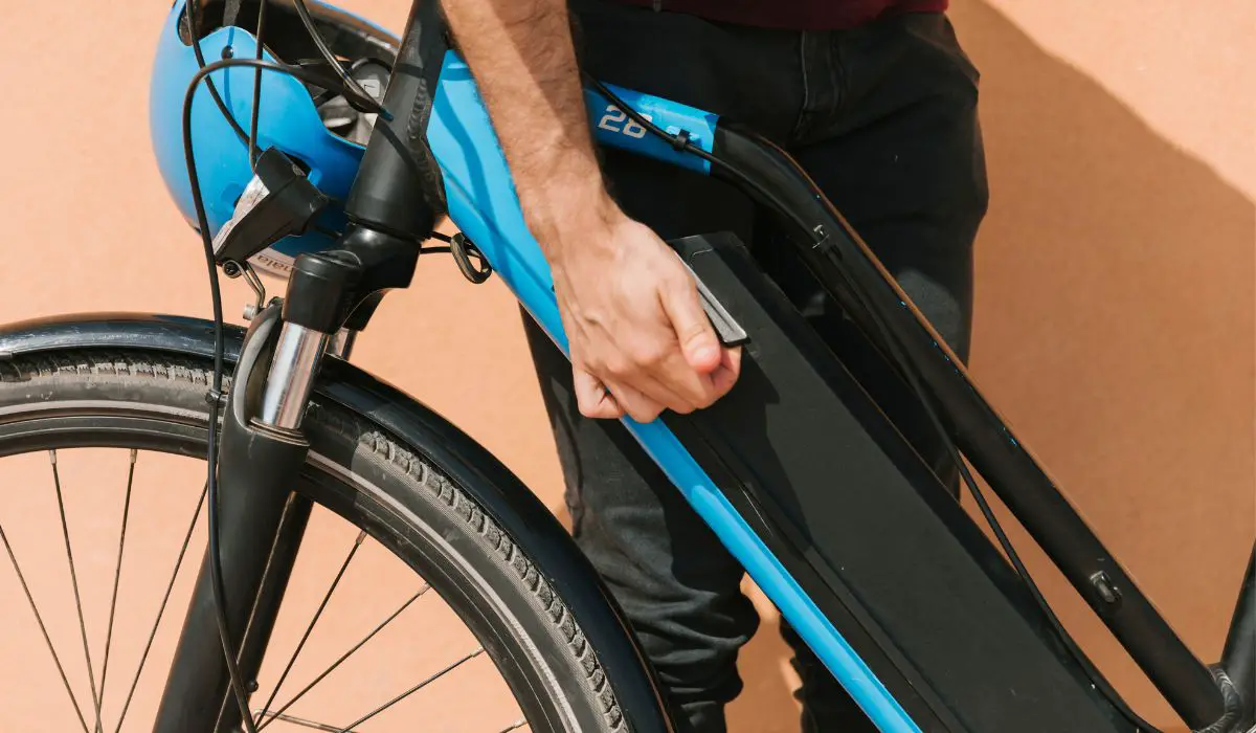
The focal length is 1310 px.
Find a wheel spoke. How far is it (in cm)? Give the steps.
Pixel: (115, 578)
Endpoints: (98, 707), (133, 450)
Apparent size = √((133 - 98)² + (707 - 450)²) = 259 px
Real size ≈ 17.1 cm
Distance from the camera = focal length · real size / apparent size = 1310 · 17.1 / 259 = 86.5 cm
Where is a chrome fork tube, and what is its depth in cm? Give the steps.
Pixel: (291, 375)
Endpoints: (275, 426), (307, 328)
Apparent size = √((307 - 275)² + (426 - 328)²) = 103 px
Real size ≈ 5.9 cm
Distance from the camera = focal length · real size / apparent size = 1310 · 5.9 / 103 = 75.0 cm
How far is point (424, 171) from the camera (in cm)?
75.7
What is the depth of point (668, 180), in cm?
82.9
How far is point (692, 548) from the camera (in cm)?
88.5
